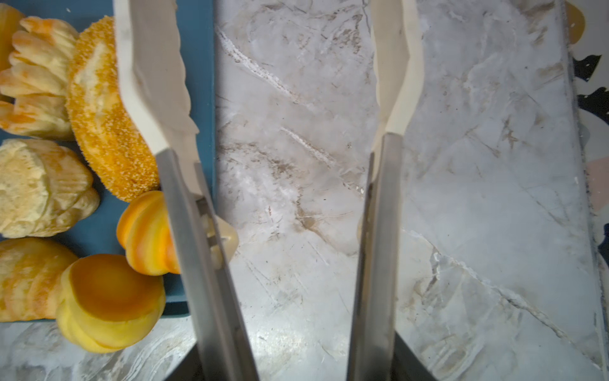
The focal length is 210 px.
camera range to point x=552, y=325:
8.0 inches
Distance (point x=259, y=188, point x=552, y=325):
12.2 inches
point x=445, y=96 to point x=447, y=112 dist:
0.6 inches
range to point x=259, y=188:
9.0 inches
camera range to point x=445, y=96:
8.9 inches
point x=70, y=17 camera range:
9.9 inches
